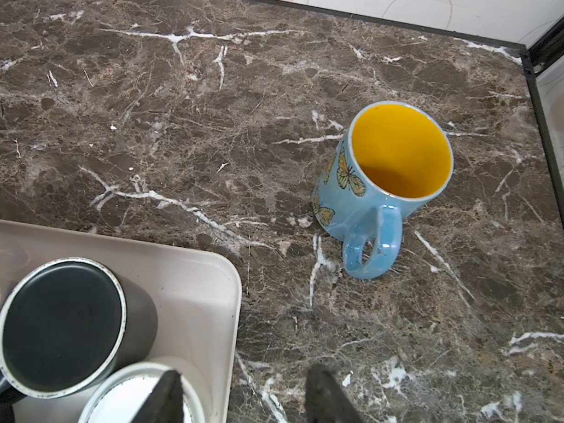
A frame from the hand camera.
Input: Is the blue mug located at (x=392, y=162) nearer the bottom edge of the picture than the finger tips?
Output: no
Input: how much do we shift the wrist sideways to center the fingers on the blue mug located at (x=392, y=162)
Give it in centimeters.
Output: right by 14.4cm
